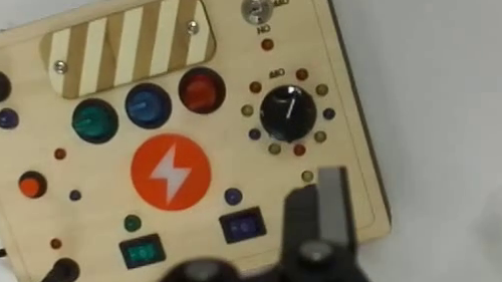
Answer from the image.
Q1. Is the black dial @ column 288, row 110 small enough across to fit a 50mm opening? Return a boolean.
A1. true

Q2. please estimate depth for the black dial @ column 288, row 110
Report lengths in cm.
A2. 34.5

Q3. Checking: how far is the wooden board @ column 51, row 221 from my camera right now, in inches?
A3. 14.8

